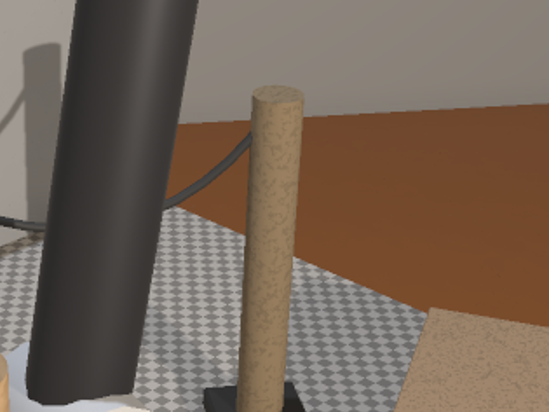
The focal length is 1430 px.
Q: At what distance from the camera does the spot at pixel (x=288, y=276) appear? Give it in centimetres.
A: The spot at pixel (x=288, y=276) lies at roughly 83.7 cm from the camera.
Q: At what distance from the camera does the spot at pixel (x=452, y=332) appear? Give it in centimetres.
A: The spot at pixel (x=452, y=332) lies at roughly 89.7 cm from the camera.
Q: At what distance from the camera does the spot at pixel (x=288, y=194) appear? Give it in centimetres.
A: The spot at pixel (x=288, y=194) lies at roughly 81.1 cm from the camera.
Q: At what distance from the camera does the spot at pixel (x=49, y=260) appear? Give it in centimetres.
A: The spot at pixel (x=49, y=260) lies at roughly 65.3 cm from the camera.
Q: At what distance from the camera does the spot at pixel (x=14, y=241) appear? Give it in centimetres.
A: The spot at pixel (x=14, y=241) lies at roughly 110.8 cm from the camera.
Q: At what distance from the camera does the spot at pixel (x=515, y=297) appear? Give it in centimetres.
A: The spot at pixel (x=515, y=297) lies at roughly 289.3 cm from the camera.
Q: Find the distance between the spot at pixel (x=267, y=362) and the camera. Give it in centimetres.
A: The depth of the spot at pixel (x=267, y=362) is 85.4 cm.
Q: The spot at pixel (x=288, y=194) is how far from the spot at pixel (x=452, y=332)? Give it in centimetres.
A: A string stretched from the spot at pixel (x=452, y=332) to the spot at pixel (x=288, y=194) would measure 15.8 cm.
